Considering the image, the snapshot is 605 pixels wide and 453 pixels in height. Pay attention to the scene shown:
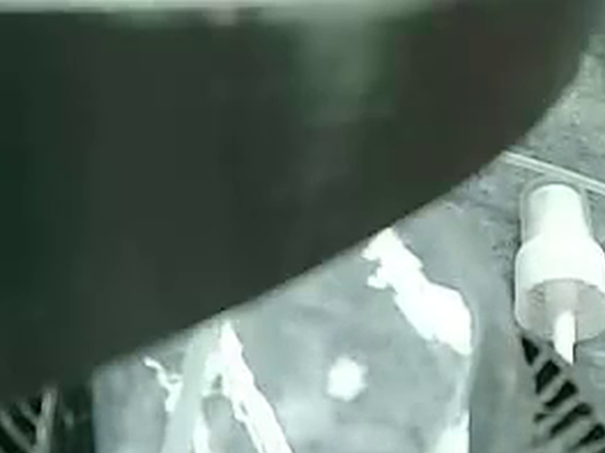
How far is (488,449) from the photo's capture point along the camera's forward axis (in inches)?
3.99

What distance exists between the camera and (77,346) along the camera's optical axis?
0.155 feet

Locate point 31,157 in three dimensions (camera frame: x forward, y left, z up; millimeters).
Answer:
(43, 11, 3)

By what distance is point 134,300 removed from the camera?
0.158ft

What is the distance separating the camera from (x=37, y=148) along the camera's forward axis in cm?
4.3

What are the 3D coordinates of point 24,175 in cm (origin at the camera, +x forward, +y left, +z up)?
(4.3, 1.2, 0.2)

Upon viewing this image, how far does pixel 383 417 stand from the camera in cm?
9.7

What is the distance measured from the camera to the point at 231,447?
9.8 cm

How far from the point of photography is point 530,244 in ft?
0.888

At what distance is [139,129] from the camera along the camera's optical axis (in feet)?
0.148

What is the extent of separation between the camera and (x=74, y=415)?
0.110 meters
